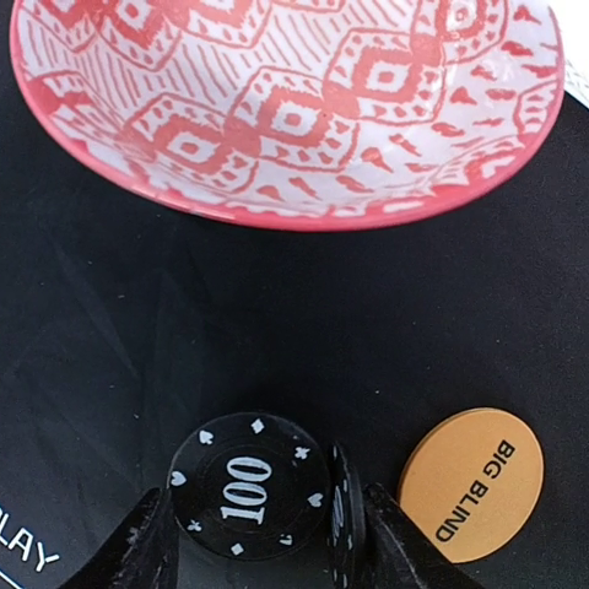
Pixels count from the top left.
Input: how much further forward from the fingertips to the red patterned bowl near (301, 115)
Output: Around 5.5 centimeters to go.
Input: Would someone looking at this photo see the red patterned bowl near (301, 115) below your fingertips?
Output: No.
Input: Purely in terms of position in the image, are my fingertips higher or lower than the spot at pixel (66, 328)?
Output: In the image, the fingertips appear lower than the spot at pixel (66, 328).
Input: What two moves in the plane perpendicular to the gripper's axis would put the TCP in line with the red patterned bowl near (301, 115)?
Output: Aligning the claw with the red patterned bowl near (301, 115) in gripper coordinates takes 1.0 centimeters right and 8.5 centimeters up.
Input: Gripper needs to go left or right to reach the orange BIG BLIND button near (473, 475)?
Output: For the orange BIG BLIND button near (473, 475), it's right.
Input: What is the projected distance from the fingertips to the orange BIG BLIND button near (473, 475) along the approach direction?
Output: Close to 0.6 centimeters.
